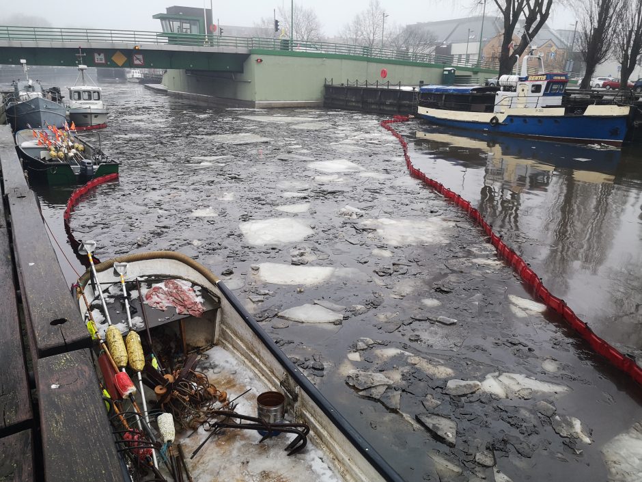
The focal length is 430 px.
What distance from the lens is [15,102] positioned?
894 inches

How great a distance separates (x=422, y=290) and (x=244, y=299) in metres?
2.96

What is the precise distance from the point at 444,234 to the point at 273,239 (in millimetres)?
3805

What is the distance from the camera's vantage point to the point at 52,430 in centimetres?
197

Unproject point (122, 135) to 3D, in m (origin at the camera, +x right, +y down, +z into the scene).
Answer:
(-10.70, -5.71, 22.97)

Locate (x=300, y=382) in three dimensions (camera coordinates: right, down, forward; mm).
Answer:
(-188, 1276, 3844)

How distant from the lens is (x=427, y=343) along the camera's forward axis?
580 cm

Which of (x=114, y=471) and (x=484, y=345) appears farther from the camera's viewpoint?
(x=484, y=345)

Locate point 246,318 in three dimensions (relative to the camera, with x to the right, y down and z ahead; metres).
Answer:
(-0.84, 0.88, 4.80)

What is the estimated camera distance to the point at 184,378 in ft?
15.1

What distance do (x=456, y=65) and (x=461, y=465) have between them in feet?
172

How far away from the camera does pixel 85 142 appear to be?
15.5 m

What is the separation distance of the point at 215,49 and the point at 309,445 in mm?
36560

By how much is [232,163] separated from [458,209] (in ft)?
30.1

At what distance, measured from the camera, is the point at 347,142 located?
21.2 m

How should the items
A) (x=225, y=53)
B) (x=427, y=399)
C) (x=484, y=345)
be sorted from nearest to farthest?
(x=427, y=399), (x=484, y=345), (x=225, y=53)

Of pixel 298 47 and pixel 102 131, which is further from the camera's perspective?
pixel 298 47

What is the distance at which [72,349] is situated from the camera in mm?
2512

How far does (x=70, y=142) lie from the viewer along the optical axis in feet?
48.3

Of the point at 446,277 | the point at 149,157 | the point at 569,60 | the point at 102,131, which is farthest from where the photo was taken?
the point at 569,60

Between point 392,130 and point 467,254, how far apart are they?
57.3 ft

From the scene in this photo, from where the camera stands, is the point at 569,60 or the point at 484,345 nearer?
the point at 484,345

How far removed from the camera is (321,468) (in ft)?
11.8
